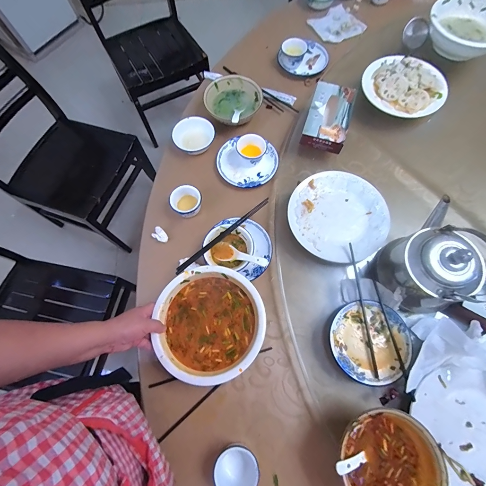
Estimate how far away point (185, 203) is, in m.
0.636
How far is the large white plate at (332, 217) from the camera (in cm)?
61.6
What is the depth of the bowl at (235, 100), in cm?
75.9
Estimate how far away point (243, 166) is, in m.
0.712
